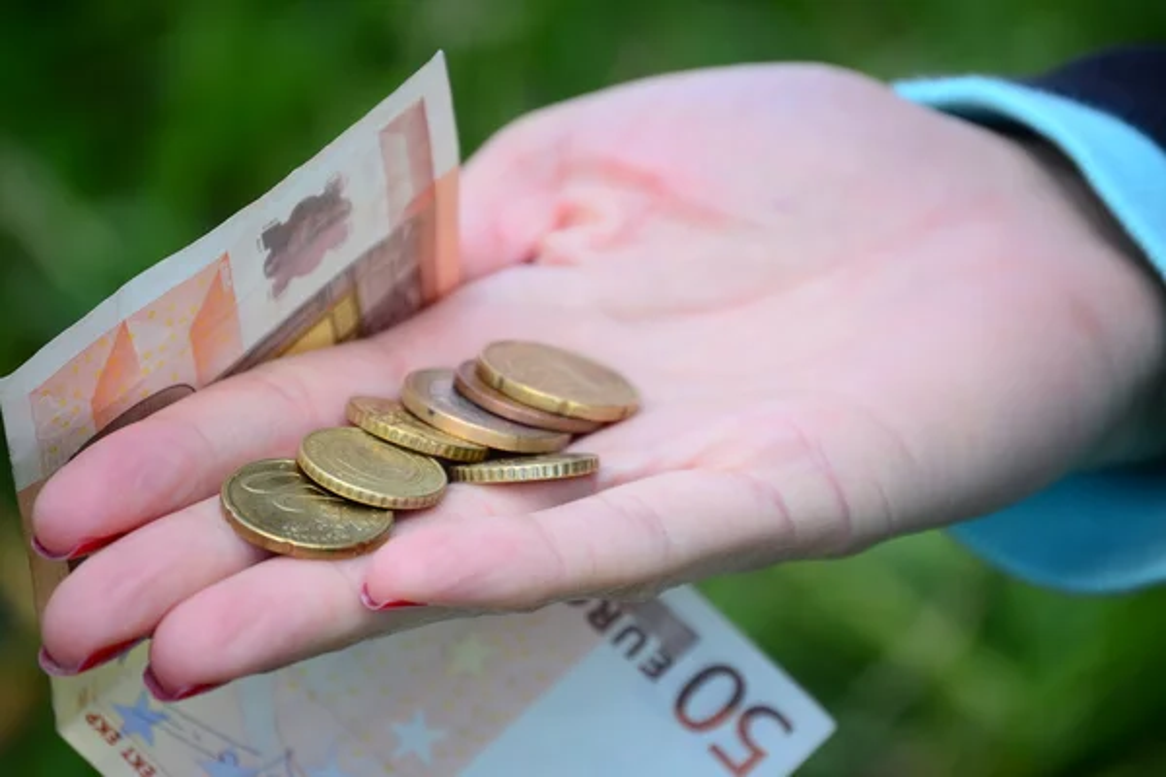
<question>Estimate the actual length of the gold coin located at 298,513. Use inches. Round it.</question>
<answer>Around 1 inch</answer>
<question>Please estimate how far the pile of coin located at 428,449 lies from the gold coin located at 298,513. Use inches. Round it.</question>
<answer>Around 1 inch</answer>
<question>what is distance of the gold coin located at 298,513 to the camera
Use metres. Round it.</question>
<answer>Around 0.27 metres</answer>
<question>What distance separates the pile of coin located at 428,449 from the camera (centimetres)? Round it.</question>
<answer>Around 29 centimetres</answer>
